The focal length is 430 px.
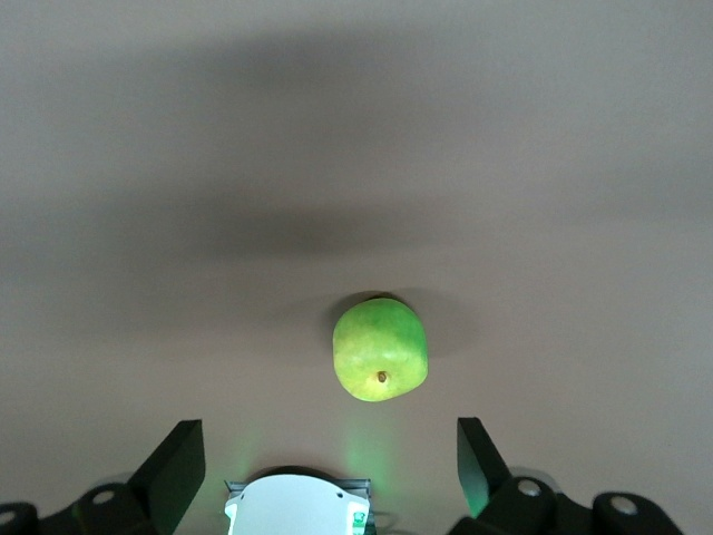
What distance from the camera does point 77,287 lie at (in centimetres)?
38.1

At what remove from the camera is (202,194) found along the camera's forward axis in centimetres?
32.5

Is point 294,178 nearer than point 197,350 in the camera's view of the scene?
Yes

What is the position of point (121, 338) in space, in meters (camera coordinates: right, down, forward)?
(-0.230, 0.067, 0.416)

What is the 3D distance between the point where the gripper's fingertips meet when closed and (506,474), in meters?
0.070

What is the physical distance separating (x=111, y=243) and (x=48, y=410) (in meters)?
0.272

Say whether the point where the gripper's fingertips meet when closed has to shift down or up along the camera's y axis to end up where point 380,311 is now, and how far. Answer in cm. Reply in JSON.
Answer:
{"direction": "up", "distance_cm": 2.6}

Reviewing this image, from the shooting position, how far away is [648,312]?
372 millimetres

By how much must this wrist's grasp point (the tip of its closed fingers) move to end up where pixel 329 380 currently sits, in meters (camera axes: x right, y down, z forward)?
(-0.020, 0.054, 0.275)

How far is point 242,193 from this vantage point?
32.3cm

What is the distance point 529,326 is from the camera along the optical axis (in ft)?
1.269

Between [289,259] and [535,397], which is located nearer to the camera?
[289,259]

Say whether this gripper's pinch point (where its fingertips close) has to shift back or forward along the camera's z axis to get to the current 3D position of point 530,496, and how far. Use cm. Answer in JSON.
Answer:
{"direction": "back", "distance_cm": 6.4}

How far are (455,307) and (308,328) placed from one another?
13.4cm

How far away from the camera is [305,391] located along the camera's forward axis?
45.0cm

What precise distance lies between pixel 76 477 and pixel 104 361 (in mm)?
254

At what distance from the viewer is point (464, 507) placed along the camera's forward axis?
57.4 centimetres

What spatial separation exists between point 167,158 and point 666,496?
681 millimetres

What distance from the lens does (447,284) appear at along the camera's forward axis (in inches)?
14.32

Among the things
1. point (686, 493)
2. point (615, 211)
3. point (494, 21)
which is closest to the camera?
point (494, 21)

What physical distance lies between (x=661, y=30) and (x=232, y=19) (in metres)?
0.255

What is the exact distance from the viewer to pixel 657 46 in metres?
0.257

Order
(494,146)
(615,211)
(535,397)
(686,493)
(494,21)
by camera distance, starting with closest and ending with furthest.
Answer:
1. (494,21)
2. (494,146)
3. (615,211)
4. (535,397)
5. (686,493)

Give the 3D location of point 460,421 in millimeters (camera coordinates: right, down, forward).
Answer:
(33, 50, 141)

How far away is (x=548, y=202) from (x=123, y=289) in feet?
1.187

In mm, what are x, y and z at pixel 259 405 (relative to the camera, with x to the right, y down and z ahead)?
(-108, 147, 466)

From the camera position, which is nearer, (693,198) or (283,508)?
(693,198)
